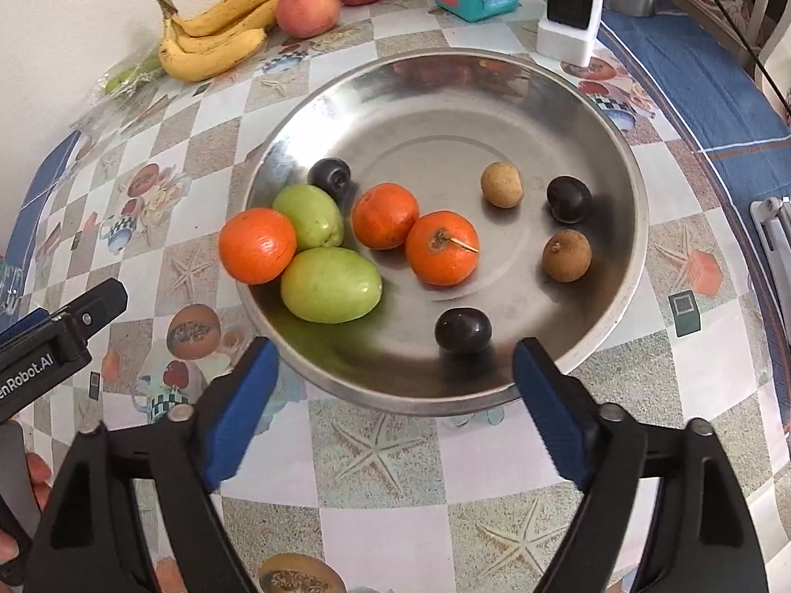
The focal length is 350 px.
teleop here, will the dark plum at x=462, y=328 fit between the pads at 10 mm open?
No
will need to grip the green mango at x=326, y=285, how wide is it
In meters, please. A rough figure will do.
About 0.05 m
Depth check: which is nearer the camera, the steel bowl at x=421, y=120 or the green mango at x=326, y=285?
The green mango
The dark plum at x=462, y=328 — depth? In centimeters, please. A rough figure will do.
About 15 cm
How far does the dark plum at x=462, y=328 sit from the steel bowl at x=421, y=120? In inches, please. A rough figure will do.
About 6 in
